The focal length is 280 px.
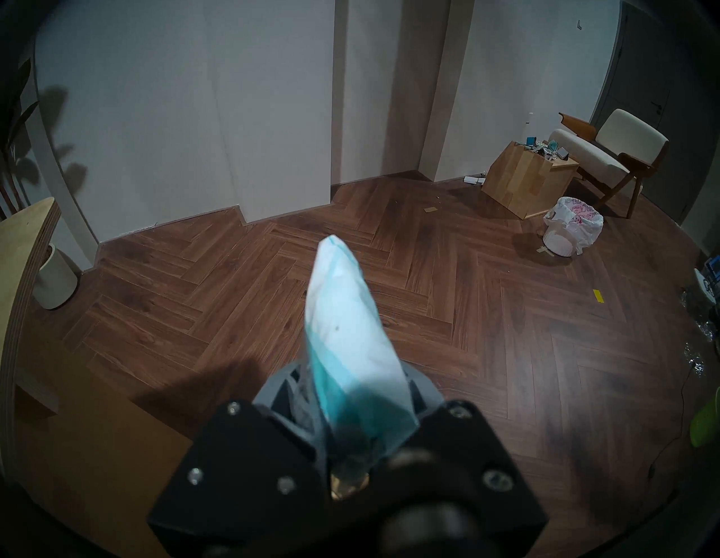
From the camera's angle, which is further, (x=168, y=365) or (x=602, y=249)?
(x=602, y=249)

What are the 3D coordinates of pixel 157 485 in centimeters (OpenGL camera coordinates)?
(-33.0, -34.9, -37.0)

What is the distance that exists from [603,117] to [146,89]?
4.350 meters

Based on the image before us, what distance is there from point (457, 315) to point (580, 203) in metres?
1.004

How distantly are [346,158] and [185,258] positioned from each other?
1.079 m

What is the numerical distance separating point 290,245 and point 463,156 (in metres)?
1.391

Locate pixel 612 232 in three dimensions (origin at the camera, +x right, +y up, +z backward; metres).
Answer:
(1.867, 0.324, -1.669)

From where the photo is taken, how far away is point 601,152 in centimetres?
163.4

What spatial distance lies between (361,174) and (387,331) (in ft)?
3.888

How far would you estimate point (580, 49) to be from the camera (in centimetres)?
186.0

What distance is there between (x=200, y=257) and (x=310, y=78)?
3.066ft

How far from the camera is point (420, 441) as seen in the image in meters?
0.066

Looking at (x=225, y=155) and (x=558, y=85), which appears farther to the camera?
(x=558, y=85)

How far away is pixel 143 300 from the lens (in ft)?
3.384

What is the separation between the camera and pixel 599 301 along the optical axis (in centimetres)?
118.7

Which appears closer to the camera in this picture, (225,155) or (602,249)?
(225,155)

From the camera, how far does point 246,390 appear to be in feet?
2.721

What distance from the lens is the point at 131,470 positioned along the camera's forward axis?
0.320m

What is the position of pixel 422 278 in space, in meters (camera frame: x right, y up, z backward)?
(0.312, -0.005, -1.219)

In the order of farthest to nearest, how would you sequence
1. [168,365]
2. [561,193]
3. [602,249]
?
[561,193]
[602,249]
[168,365]

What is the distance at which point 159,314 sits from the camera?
0.992 metres

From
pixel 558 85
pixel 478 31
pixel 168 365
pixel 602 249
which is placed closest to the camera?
pixel 168 365

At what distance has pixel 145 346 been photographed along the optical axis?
896 mm
